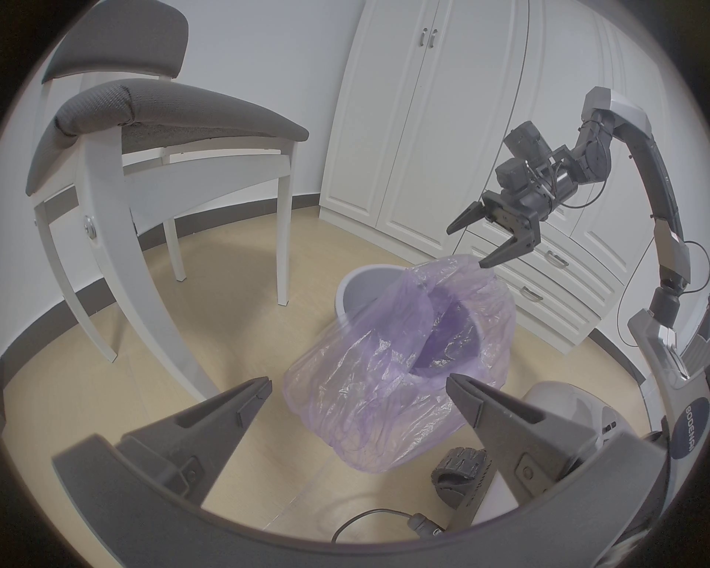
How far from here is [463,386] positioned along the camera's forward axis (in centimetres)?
7.6

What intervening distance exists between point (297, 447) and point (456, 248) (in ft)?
2.840

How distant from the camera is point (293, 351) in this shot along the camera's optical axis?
427mm

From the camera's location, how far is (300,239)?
2.884 feet

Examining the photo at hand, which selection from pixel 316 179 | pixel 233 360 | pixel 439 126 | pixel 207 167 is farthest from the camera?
pixel 316 179

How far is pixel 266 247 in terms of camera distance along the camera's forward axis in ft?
2.484

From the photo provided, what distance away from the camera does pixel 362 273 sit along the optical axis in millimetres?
316

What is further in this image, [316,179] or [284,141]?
[316,179]

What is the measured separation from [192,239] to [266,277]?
463mm

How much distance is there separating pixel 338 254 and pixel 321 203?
0.442m

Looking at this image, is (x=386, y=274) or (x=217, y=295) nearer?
(x=386, y=274)

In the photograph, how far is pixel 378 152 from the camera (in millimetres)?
774

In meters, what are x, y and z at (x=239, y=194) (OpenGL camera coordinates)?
(-0.593, 0.465, -0.837)

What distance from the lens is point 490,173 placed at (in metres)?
0.570

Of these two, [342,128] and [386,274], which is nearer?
[386,274]

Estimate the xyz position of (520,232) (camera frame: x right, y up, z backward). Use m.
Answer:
(0.209, 0.067, -0.189)

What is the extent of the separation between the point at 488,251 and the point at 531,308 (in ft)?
1.074

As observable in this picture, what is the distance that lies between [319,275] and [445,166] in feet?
2.183

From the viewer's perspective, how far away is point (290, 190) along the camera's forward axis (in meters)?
0.356

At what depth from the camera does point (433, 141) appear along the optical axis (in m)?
0.632

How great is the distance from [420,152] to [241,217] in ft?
3.070

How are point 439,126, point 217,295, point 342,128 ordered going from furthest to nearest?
point 342,128 → point 439,126 → point 217,295

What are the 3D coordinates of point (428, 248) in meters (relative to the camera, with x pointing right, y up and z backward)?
(0.341, 0.169, -0.845)
